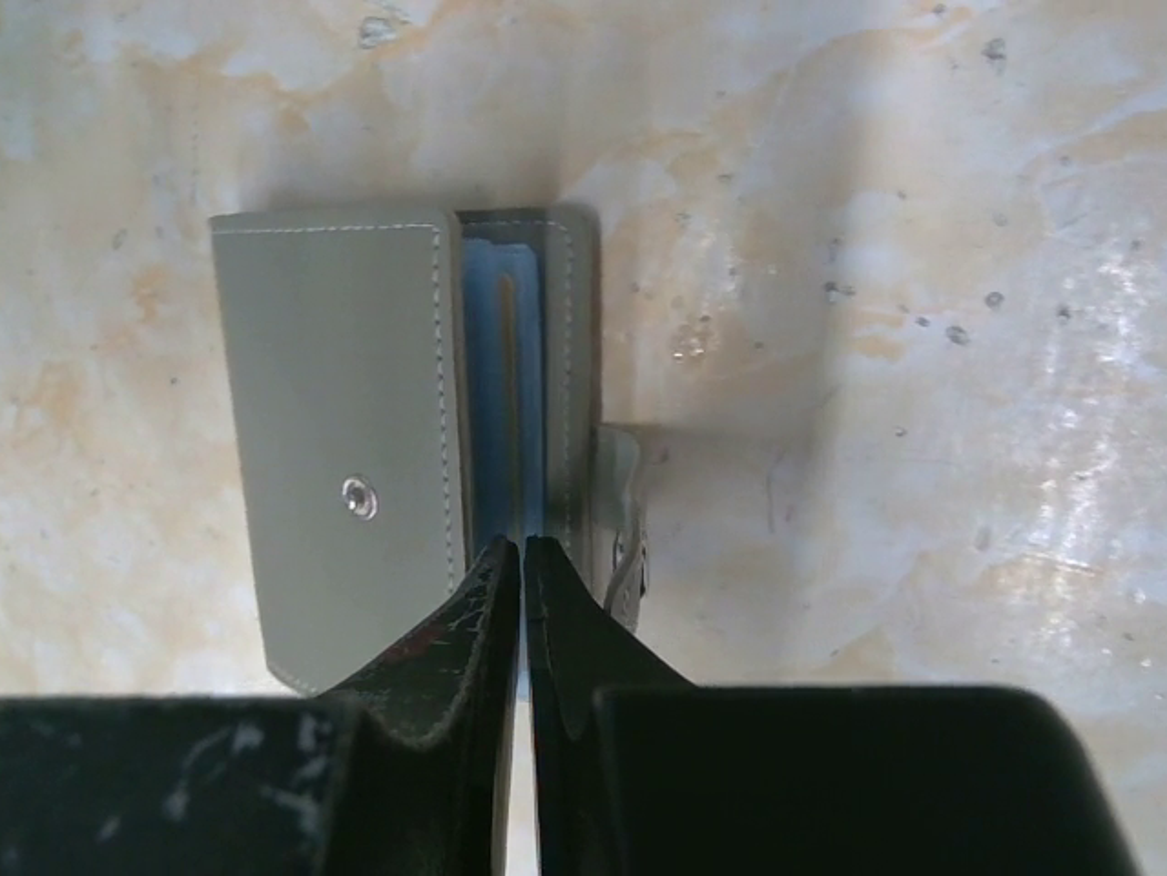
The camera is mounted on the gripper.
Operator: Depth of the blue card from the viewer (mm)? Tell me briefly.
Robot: Seen from the camera, the blue card lies at a depth of 144 mm.
